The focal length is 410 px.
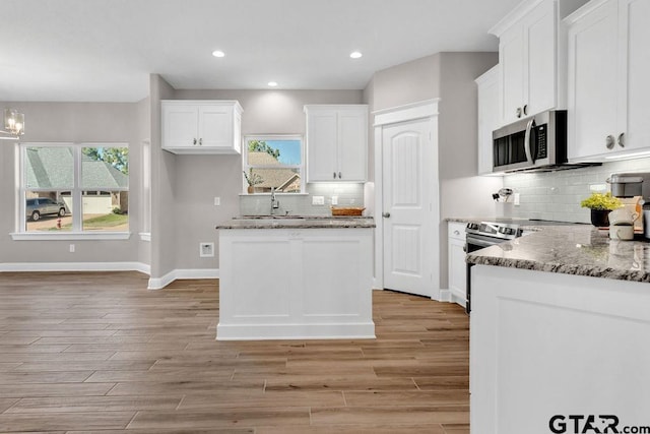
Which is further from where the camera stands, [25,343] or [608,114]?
[25,343]

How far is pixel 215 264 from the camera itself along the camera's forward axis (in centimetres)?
615

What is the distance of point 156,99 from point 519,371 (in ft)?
17.7

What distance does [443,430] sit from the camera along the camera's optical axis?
2.00 meters

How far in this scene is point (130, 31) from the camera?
13.4 ft

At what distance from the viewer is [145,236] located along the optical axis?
6539 mm

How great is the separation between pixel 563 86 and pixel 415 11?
145 cm

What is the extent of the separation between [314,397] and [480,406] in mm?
1164

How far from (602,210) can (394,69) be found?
11.1ft

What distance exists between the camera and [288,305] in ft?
11.1

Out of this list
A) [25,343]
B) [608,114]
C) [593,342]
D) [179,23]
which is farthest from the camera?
[179,23]

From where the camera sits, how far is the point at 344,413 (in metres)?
2.18

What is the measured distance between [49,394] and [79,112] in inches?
222

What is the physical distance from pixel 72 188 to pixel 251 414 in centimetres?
616

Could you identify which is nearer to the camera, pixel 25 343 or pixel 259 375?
pixel 259 375

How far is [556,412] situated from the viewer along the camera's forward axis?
1.27m

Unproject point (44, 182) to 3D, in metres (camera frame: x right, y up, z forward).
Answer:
(-4.63, 0.57, 6.82)

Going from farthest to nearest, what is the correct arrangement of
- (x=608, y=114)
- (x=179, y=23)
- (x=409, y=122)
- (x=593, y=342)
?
1. (x=409, y=122)
2. (x=179, y=23)
3. (x=608, y=114)
4. (x=593, y=342)

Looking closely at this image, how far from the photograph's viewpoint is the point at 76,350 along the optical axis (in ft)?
10.3

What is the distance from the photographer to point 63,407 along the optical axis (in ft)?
7.41

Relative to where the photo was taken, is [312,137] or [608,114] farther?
[312,137]

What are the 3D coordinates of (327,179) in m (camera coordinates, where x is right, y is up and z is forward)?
(0.04, 0.53, 5.82)

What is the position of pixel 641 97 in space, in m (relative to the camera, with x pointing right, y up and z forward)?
(1.83, 0.69, 2.39)
